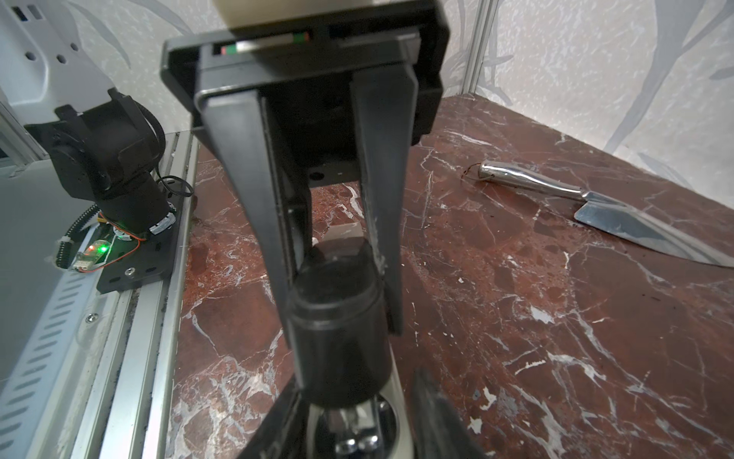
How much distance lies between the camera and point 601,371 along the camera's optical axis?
218mm

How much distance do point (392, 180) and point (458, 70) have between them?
2.670 ft

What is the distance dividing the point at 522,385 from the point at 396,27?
25.3 cm

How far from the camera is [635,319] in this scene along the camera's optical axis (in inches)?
9.81

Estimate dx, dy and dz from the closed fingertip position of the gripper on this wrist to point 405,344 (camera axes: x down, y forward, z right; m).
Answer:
(0.047, 0.143, 0.045)

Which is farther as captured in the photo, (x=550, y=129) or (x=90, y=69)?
(x=550, y=129)

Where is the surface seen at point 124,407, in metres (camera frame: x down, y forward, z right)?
(0.133, 0.208, -0.188)

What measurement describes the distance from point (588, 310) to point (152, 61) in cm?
76.9

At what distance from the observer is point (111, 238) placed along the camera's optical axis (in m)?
0.325

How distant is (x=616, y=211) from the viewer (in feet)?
1.068

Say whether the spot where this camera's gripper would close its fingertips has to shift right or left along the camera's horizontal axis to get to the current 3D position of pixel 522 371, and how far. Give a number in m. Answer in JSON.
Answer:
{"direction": "right", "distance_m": 0.142}

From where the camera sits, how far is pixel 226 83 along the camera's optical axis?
0.262 ft

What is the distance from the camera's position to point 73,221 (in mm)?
362

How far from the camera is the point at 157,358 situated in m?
0.235

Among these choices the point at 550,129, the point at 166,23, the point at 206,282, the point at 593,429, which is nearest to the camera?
the point at 593,429

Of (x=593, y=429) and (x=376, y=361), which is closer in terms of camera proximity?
(x=376, y=361)

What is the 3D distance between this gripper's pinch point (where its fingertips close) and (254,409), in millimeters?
159

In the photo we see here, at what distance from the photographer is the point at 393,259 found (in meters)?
0.081

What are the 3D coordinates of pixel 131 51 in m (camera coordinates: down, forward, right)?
(-0.313, 0.479, -0.418)

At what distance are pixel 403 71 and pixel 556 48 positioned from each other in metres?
0.692

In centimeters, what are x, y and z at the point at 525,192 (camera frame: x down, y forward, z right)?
(-5.5, 39.3, 25.6)

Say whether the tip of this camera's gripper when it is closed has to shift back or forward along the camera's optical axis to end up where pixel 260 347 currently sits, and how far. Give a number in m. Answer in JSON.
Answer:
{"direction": "forward", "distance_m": 0.145}

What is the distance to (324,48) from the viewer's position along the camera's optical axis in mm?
83

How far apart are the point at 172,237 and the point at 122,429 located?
0.196 m

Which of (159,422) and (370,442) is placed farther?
(159,422)

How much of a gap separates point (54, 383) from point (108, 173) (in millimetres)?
179

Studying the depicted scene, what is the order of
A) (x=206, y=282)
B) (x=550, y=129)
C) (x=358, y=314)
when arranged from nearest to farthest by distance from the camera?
(x=358, y=314) < (x=206, y=282) < (x=550, y=129)
